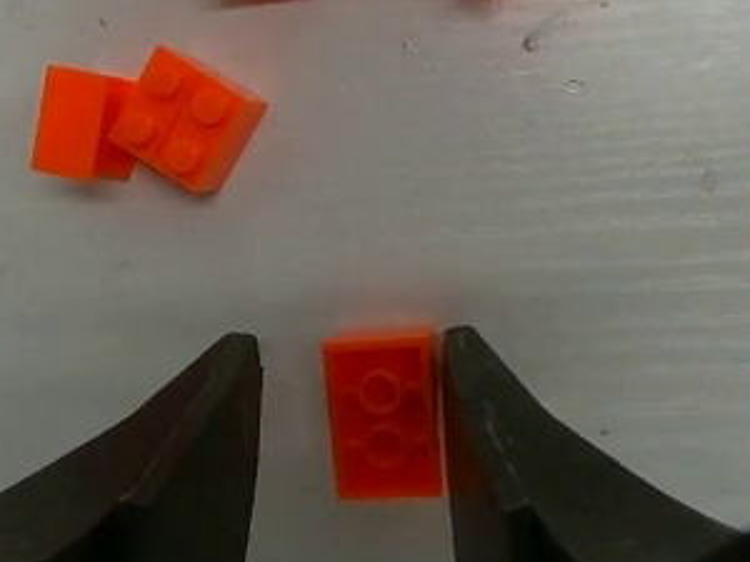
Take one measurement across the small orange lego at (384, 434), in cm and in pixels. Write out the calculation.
Physical span ≈ 2.5 cm
Endpoints: (377, 332), (389, 499)
Apparent span = √((389 − 377)² + (499 − 332)²) = 167 px
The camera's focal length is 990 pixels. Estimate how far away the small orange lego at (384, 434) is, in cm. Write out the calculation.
Depth = focal length × physical span / apparent span = 990 × 2.5 / 167 = 14.8 cm
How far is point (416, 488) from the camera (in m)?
0.149
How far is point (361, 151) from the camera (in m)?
0.154
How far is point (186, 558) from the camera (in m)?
0.088
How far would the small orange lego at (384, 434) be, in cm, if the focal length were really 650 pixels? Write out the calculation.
Depth = focal length × physical span / apparent span = 650 × 2.5 / 167 = 9.7 cm
